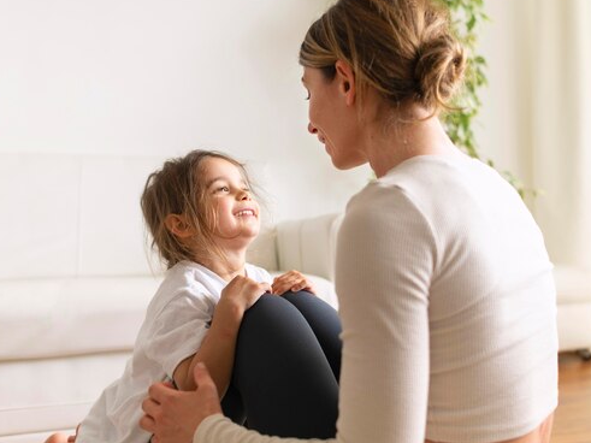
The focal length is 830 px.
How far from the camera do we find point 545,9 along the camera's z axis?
3.88 metres

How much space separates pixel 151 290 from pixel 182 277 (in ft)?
2.83

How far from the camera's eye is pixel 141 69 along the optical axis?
11.1ft

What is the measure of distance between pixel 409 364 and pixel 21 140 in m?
2.67

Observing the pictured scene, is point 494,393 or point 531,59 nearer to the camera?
point 494,393

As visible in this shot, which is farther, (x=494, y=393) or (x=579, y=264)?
(x=579, y=264)

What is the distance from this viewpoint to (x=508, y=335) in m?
0.90

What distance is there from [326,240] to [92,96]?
1.26m

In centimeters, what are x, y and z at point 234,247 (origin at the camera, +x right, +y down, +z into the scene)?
(-11, 5, 156)

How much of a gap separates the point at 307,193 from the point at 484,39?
121cm

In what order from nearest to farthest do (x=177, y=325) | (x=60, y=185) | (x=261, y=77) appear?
(x=177, y=325), (x=60, y=185), (x=261, y=77)

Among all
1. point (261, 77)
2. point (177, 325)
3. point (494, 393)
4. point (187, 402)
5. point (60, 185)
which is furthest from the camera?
point (261, 77)

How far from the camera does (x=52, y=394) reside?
2.15 metres

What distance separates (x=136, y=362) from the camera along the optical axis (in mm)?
1417

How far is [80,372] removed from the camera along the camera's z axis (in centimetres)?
218

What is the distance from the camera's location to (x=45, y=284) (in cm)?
232

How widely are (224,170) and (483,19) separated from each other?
8.97ft

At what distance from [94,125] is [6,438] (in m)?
1.51

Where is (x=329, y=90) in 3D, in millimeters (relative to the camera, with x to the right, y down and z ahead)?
(43, -168, 1068)

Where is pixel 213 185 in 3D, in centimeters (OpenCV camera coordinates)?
(-15, -7, 155)

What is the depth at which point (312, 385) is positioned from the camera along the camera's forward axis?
1063mm

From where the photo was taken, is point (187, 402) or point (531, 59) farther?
point (531, 59)

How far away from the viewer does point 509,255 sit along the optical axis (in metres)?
0.92
